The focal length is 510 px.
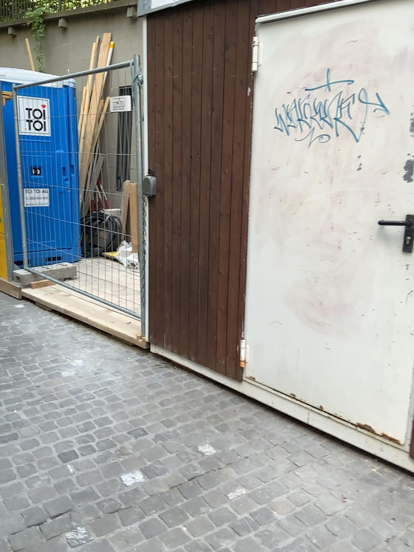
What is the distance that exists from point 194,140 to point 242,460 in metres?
1.85

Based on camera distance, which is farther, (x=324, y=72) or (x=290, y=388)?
(x=290, y=388)

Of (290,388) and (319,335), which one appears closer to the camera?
(319,335)

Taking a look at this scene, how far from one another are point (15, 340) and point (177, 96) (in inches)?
89.4

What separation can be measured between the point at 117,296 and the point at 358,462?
2.79 metres

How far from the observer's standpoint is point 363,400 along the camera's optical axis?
253 cm

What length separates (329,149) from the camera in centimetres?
245

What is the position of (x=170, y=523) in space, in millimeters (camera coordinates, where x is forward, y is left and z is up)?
(2117, 151, -1013)

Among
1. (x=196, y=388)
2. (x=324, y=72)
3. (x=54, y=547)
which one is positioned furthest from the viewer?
(x=196, y=388)

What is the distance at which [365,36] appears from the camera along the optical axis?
2245mm

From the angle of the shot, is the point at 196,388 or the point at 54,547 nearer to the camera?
the point at 54,547

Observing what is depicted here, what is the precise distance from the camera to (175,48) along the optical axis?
313 cm

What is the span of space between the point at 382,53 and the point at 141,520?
2.22m

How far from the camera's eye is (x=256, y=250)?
9.49 feet

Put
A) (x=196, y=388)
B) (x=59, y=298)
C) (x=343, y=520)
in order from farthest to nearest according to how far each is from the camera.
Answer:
(x=59, y=298)
(x=196, y=388)
(x=343, y=520)

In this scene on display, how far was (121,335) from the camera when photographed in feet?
13.5

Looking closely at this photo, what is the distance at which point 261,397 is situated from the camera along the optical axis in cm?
300

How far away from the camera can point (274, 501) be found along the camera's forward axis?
2252 mm

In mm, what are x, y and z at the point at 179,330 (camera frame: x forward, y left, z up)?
(3511, 185, -372)

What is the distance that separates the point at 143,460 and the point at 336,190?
5.31 feet

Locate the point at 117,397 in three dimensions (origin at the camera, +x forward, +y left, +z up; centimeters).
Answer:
(317, 55, -75)

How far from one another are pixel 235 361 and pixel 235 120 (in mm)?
1417

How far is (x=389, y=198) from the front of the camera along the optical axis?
89.4 inches
